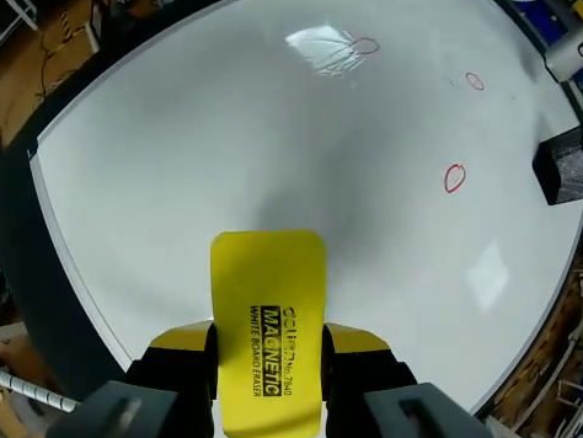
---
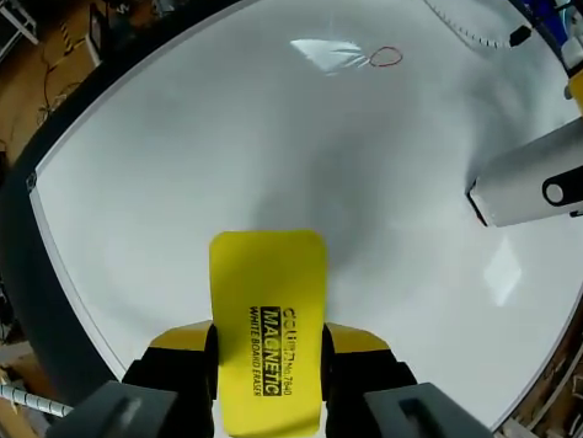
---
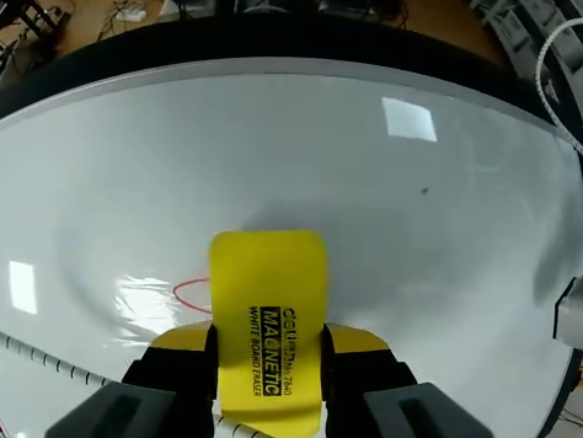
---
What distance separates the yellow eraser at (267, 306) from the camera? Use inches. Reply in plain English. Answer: It's about 3.8 inches away.
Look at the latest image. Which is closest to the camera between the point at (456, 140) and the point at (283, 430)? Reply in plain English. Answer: The point at (283, 430), by the look of it.
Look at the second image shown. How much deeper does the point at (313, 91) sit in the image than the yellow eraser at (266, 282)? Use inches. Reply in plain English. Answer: The gap is 3.9 inches.
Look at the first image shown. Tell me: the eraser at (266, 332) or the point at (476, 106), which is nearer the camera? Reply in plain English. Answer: The eraser at (266, 332), by the look of it.
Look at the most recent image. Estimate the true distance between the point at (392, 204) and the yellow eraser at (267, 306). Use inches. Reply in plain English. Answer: Estimated: 4.1 inches.
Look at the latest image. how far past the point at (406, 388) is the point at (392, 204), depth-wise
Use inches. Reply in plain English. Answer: 3.8 inches farther.
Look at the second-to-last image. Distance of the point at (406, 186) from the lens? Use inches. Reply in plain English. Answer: Looks like 7.4 inches.
